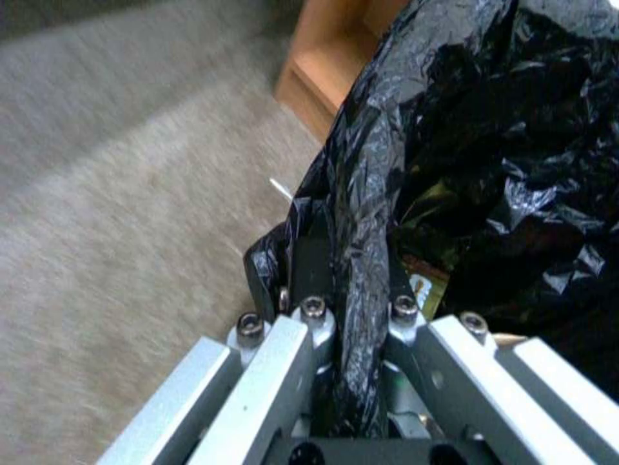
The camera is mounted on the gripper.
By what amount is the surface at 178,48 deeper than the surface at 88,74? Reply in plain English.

My estimate is 9.6 centimetres.

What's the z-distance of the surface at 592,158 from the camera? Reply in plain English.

The depth is 16.2 centimetres.

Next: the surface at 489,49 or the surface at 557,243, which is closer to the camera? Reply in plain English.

Going with the surface at 489,49.

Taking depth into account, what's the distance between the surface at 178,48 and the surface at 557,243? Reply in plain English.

Best guess: 52.1 centimetres.

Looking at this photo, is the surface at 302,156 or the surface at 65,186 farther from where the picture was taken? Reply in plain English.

The surface at 302,156 is further.

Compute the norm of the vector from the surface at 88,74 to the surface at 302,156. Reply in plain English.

~30.4 centimetres

